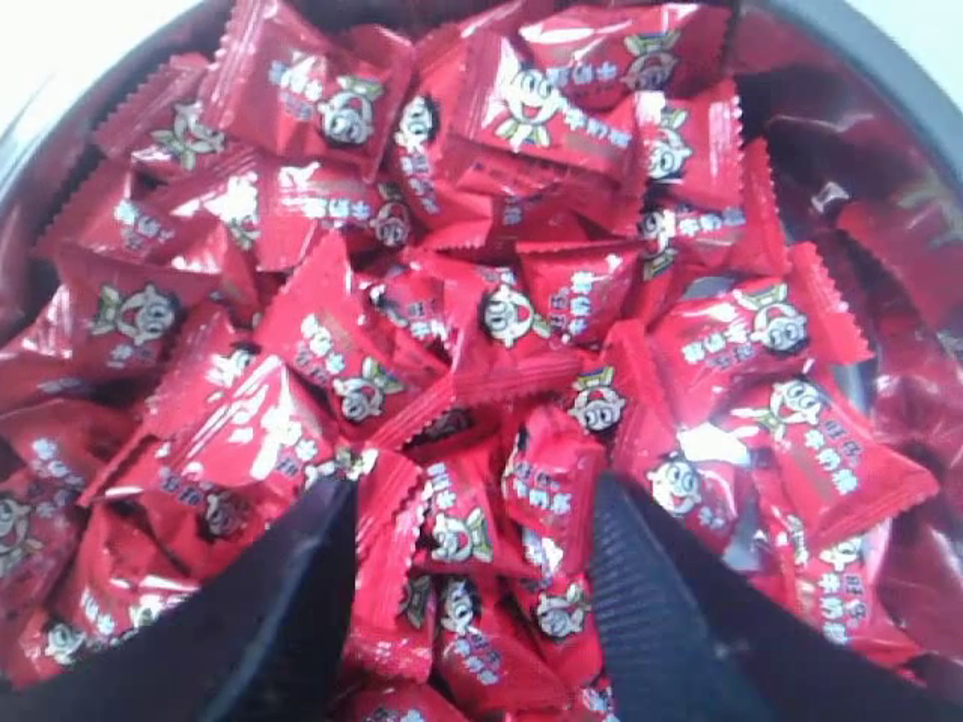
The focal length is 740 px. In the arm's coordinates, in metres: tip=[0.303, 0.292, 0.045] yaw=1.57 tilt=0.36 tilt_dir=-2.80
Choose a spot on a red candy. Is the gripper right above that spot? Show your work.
Red candy: pixel (295, 91)
Where the gripper would land: (494, 475)
Offset right in the image ~ -0.042 m
Offset up in the image ~ 0.079 m
Image right, in the arm's axes = (cos(yaw), sin(yaw)) = (cos(1.57), sin(1.57)) = (0.001, 1.000)
Image up, in the arm's axes = (-sin(yaw), cos(yaw)) = (-1.000, 0.001)
Move = offset right * image right + offset up * image up = -0.042 * (0.001, 1.000) + 0.079 * (-1.000, 0.001) = (-0.079, -0.042) m
Goal = tip + move = (0.303, 0.292) + (-0.079, -0.042) = (0.224, 0.250) m
Length of the move = sqrt((-0.079)**2 + (-0.042)**2) = 0.089 m
Lined up (within 0.02 m)? 0.089 >= 0.02, so no
